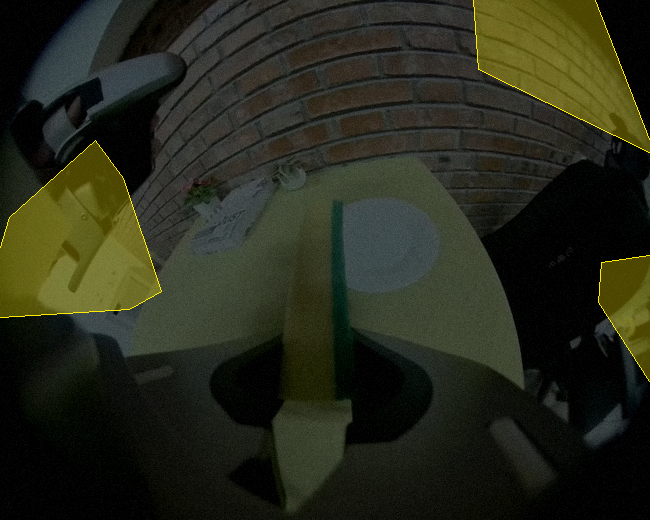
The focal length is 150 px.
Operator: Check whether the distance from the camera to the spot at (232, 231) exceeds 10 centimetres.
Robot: yes
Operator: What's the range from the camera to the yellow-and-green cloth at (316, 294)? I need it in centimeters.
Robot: 10.4 centimetres
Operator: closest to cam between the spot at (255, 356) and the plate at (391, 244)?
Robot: the spot at (255, 356)
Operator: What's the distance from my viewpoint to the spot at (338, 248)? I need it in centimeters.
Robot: 12.3 centimetres
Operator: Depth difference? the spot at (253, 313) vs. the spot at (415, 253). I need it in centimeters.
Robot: 2.6 centimetres
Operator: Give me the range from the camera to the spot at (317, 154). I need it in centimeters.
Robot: 35.3 centimetres
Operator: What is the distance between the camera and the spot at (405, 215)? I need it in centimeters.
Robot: 19.4 centimetres
